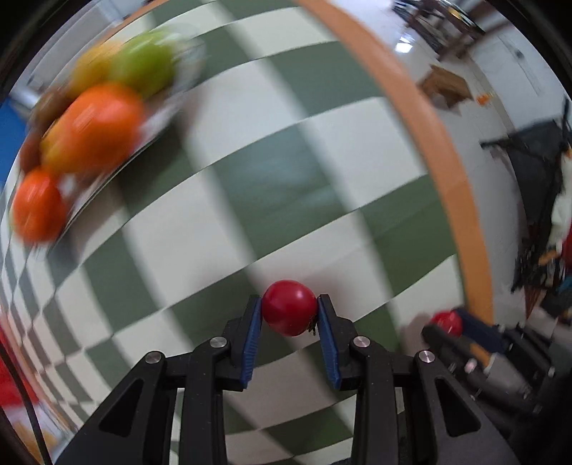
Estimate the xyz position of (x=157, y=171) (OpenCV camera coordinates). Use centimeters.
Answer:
(-10.6, -5.8, 14.8)

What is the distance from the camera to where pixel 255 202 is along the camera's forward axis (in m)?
0.154

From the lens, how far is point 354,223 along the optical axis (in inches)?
6.22

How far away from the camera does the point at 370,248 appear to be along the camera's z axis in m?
0.160

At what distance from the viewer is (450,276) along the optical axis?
6.51 inches

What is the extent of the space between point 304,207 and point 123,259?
16.1 centimetres

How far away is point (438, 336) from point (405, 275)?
0.199ft

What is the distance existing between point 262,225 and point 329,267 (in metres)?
0.058

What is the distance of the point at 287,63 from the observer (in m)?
0.145

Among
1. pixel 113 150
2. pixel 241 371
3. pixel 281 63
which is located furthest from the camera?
pixel 281 63

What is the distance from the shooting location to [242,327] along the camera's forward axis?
0.086 m

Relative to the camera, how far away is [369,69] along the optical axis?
0.479ft

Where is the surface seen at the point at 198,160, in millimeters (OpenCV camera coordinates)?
(-68, -63, 150)

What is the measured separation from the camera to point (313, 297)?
0.388 feet

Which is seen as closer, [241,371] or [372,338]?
[241,371]

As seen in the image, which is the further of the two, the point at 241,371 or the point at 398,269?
the point at 398,269

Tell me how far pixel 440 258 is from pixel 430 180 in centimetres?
7.0
